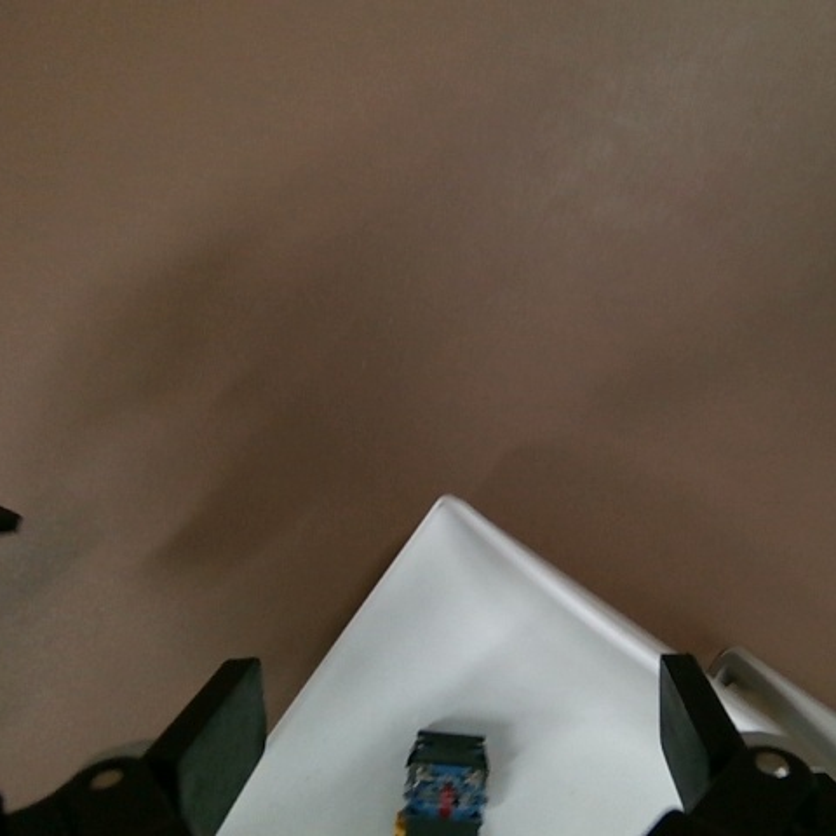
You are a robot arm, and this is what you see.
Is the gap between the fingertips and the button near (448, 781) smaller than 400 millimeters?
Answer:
yes
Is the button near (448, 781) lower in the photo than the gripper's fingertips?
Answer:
yes
